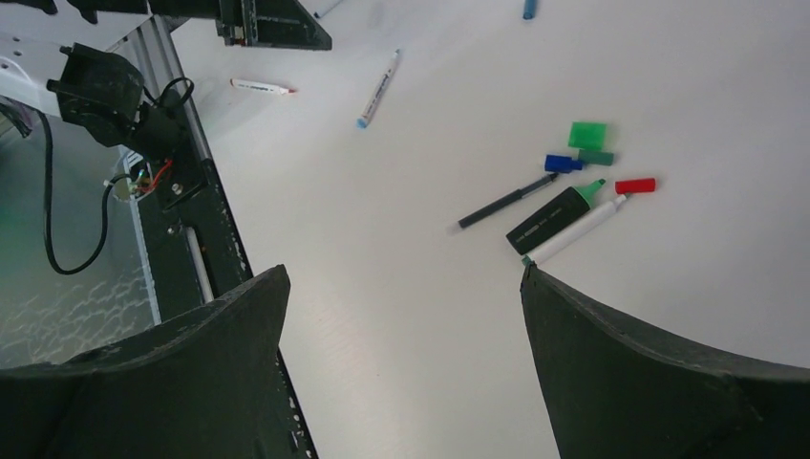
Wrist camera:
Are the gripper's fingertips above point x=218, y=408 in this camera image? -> yes
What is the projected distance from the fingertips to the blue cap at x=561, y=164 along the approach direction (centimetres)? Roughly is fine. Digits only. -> 20
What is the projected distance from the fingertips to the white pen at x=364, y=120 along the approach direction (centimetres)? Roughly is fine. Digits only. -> 32
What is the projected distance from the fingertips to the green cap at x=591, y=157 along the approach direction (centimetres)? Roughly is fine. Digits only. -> 21
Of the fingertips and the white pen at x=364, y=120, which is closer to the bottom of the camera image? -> the fingertips
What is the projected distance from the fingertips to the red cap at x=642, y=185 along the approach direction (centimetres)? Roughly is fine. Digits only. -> 17
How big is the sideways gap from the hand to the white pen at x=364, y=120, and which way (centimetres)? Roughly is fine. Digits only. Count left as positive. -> 5
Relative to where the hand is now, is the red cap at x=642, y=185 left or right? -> right
